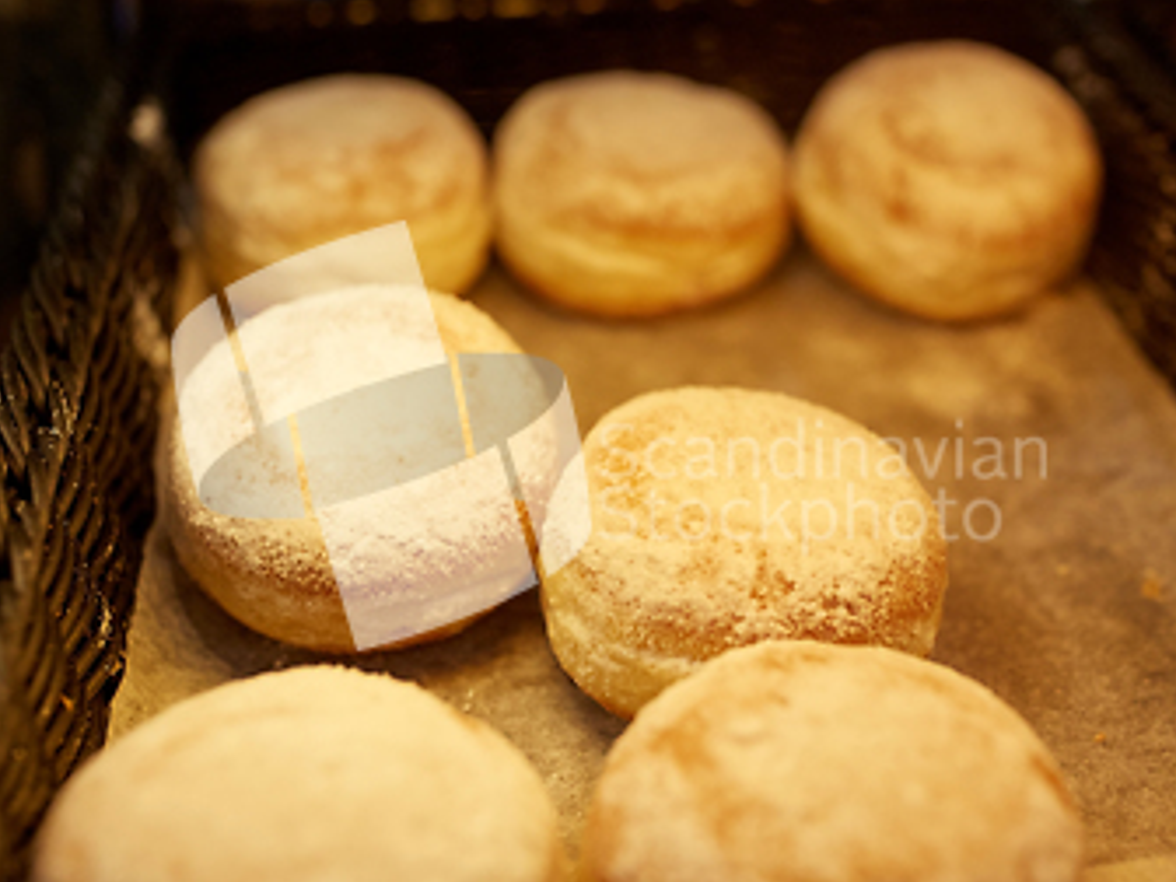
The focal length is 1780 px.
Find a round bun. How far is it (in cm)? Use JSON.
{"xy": [824, 824], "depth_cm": 31.5}
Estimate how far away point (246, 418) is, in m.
0.42
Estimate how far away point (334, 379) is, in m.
0.42
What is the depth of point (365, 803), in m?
0.31
